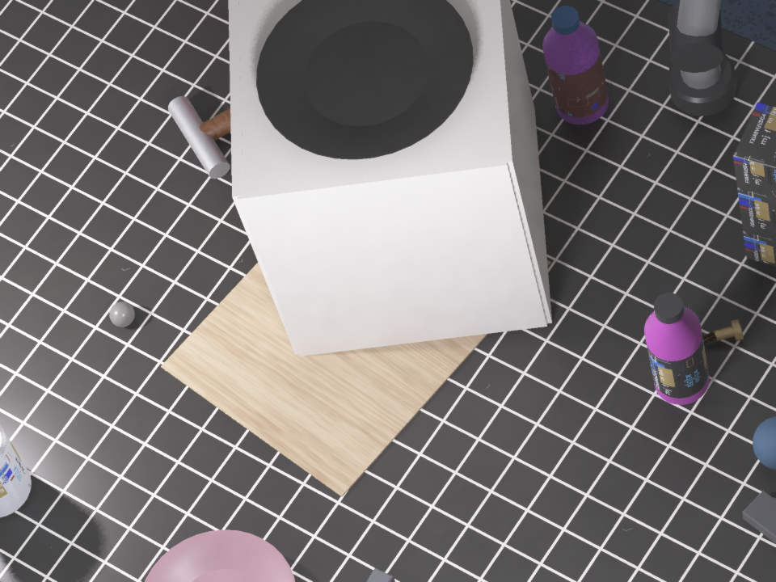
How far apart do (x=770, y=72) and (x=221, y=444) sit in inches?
29.57

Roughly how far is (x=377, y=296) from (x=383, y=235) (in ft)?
0.401

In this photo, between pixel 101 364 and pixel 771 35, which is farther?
pixel 771 35

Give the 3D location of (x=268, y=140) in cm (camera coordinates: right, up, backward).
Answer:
(-12.2, 15.4, -312.5)

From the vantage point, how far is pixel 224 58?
3.600 meters

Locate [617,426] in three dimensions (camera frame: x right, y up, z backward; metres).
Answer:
(0.246, -0.145, -3.269)

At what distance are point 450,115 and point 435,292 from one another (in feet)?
0.802

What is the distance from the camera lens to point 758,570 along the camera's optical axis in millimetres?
3158

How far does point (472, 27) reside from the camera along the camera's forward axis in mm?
3154

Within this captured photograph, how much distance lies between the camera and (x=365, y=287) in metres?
3.255

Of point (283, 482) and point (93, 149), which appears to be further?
point (93, 149)

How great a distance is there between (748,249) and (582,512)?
35.0 centimetres

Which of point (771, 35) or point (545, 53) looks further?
point (771, 35)

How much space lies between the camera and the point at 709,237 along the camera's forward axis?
3.367 m

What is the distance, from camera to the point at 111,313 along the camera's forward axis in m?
3.419

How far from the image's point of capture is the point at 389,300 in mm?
3280

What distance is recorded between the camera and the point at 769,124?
318.1cm
